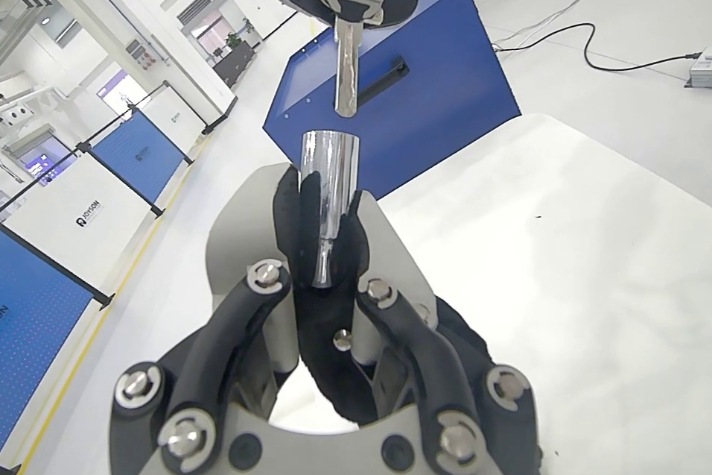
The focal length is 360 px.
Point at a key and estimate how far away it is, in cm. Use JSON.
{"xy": [343, 60], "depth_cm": 13.0}
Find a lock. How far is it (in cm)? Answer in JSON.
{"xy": [328, 174], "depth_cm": 11.8}
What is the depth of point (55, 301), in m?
2.795
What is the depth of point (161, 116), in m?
5.503
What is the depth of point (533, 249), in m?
0.393
